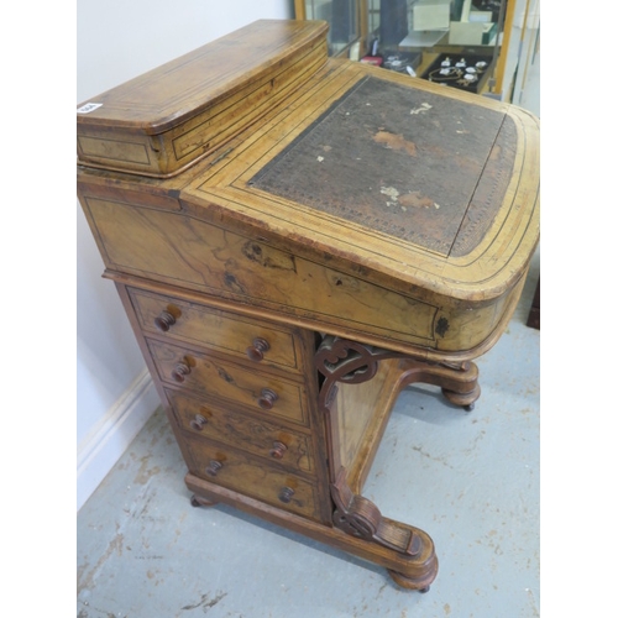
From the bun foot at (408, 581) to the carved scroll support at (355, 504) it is 0.17 m.
